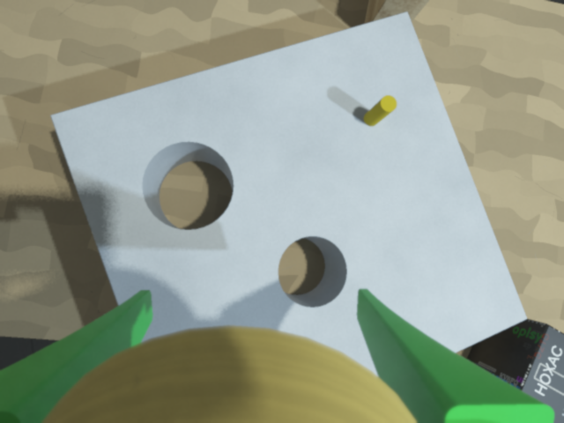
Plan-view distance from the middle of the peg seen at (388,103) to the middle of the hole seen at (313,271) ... 8.3 centimetres
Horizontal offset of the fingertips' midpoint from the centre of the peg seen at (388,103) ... 10.4 centimetres
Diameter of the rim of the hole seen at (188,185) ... 4.2 centimetres
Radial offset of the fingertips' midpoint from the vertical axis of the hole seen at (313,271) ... 3.2 centimetres
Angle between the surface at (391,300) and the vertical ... 90°
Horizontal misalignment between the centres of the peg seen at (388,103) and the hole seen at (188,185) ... 9.7 centimetres
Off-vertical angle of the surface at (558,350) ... 90°
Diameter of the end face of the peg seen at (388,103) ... 0.8 centimetres
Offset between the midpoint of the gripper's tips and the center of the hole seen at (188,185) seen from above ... 5.5 centimetres
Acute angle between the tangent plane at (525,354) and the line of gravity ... 0°
